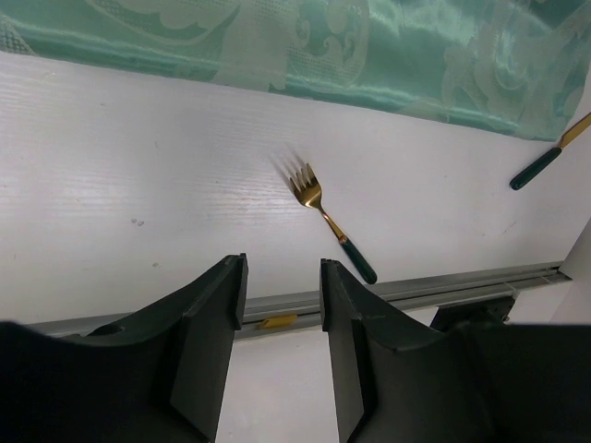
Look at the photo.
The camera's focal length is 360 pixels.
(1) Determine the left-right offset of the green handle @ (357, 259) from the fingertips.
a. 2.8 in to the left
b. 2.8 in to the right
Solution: b
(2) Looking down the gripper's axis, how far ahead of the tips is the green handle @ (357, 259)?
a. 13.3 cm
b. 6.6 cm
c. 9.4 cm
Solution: a
